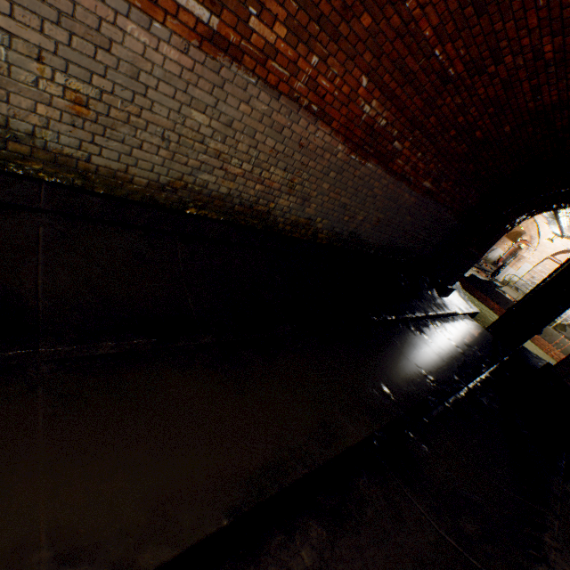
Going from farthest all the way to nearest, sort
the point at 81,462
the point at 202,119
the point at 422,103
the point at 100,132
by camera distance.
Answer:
the point at 422,103, the point at 202,119, the point at 100,132, the point at 81,462

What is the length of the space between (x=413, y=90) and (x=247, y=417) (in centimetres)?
455

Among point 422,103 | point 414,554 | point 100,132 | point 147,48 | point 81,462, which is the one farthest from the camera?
point 422,103

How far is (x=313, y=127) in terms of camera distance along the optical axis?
11.8 ft

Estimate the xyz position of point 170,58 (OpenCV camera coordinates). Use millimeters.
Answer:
(-987, -1954, 2457)

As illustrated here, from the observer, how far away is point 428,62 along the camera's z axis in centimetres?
357

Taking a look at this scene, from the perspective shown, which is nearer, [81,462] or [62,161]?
[81,462]

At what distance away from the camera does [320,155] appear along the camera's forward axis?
3.96 m

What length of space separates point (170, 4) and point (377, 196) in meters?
4.01

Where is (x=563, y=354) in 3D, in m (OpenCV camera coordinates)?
(15.62, 3.92, 16.00)

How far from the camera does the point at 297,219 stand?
4602 millimetres

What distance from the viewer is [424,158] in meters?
5.13

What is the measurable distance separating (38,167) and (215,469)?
9.65ft

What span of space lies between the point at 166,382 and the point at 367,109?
404 cm

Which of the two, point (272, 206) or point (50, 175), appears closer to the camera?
point (50, 175)

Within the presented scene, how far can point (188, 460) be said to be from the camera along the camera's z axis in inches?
81.2

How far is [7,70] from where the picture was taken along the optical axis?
2055mm

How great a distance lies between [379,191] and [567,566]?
4.98m

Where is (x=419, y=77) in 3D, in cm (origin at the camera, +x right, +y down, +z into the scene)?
(175, -271, 372)

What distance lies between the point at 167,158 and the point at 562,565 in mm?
5161

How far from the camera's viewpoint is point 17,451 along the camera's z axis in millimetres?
1653

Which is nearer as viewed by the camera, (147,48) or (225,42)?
(147,48)

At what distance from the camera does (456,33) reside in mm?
3295
